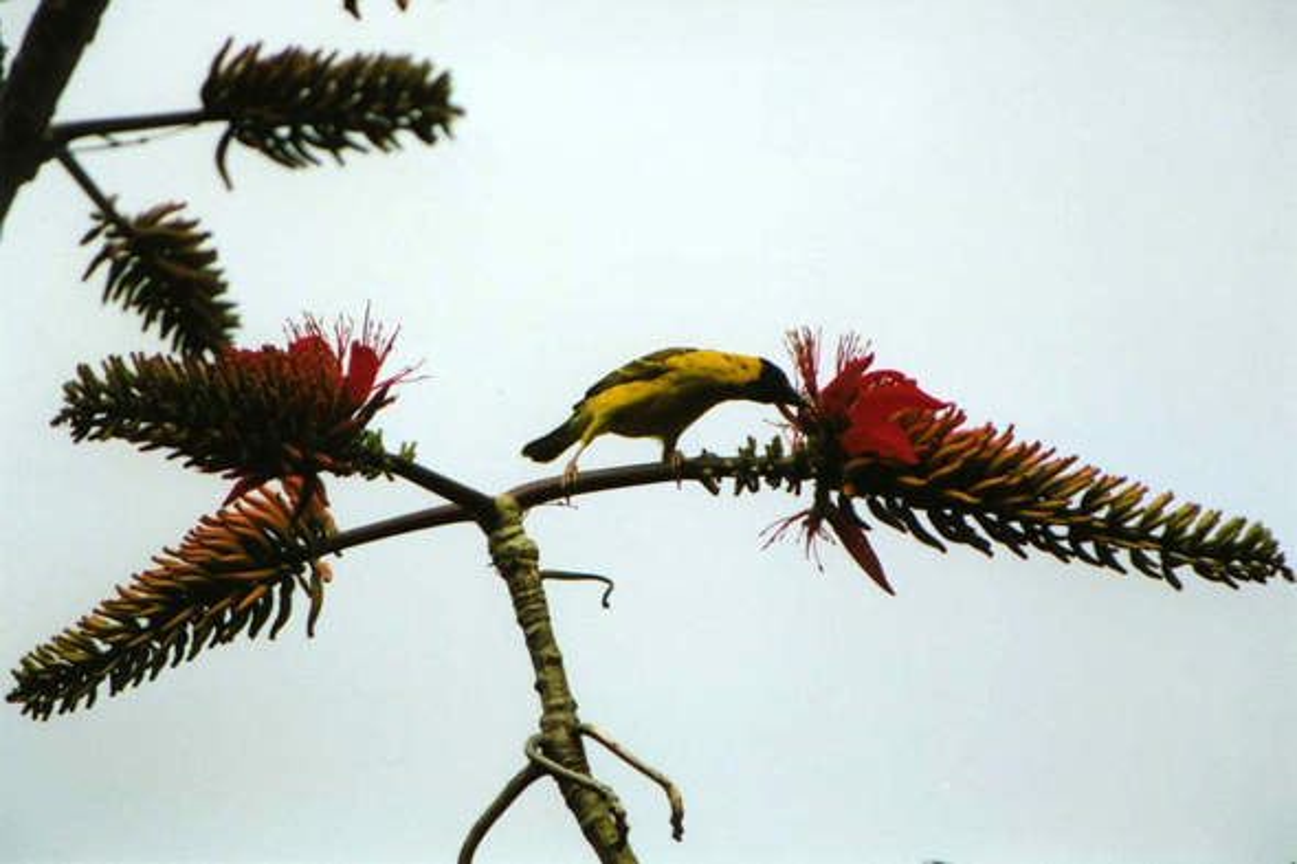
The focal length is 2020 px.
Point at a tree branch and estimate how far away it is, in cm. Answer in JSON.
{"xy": [561, 491], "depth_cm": 113.7}
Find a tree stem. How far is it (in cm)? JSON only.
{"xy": [550, 684], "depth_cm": 112.1}
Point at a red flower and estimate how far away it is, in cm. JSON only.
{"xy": [849, 436], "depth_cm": 113.8}
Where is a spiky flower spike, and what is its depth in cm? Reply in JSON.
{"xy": [247, 405], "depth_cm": 103.5}
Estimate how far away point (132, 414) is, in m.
0.99
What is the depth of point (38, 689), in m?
1.07
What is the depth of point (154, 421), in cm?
99.9
